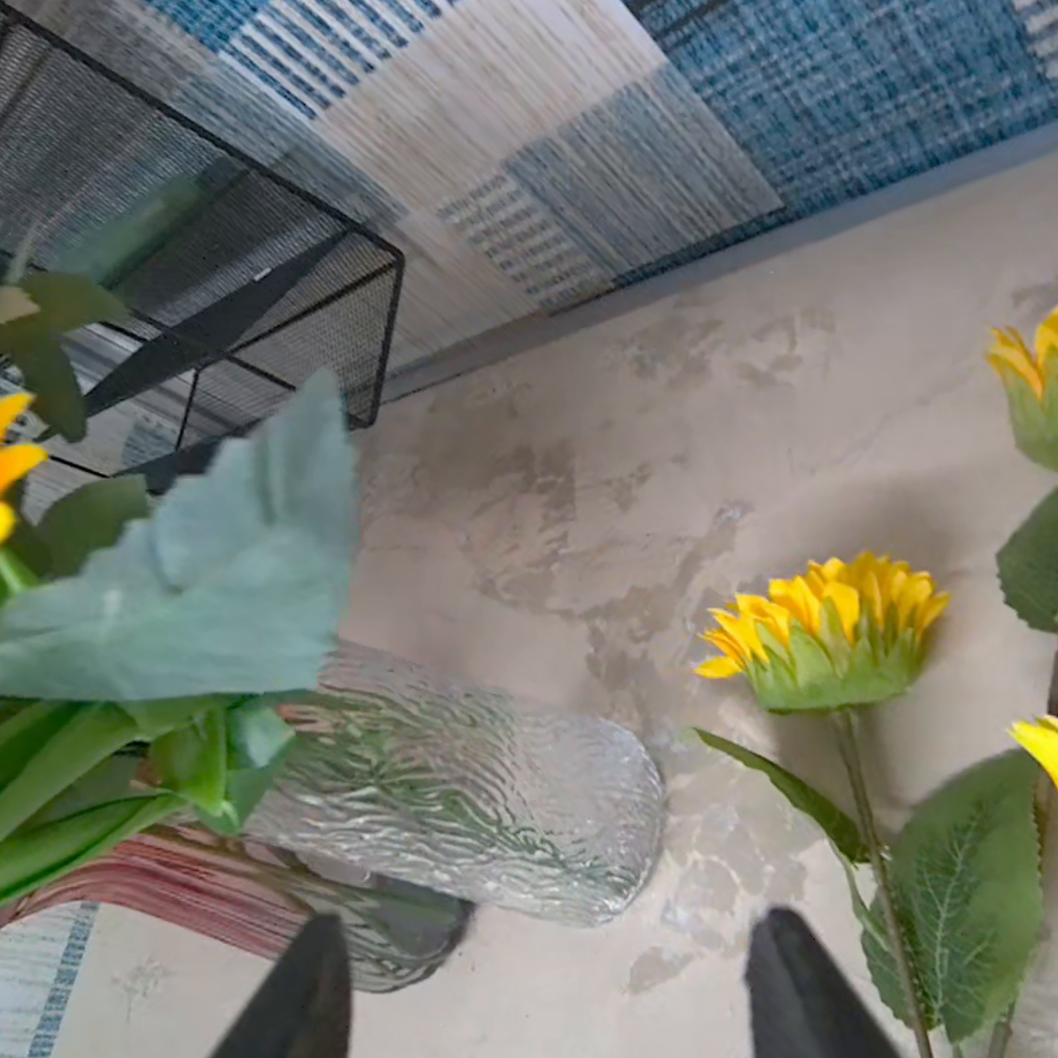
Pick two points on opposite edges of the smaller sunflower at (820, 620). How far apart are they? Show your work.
Physical size ≈ 5.0 cm
Endpoints: (810, 566), (837, 708)
Size in pixels = √((837 - 810)² + (708 - 566)²) = 145 px
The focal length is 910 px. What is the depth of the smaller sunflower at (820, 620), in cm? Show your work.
Distance = focal length × physical size / size in pixels = 910 × 5.0 / 145 = 31.4 cm
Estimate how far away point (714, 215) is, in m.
0.536
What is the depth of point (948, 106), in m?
0.439
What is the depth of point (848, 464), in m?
0.408
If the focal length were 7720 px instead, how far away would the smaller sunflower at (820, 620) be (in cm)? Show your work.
Distance = focal length × physical size / size in pixels = 7720 × 5.0 / 145 = 266.2 cm
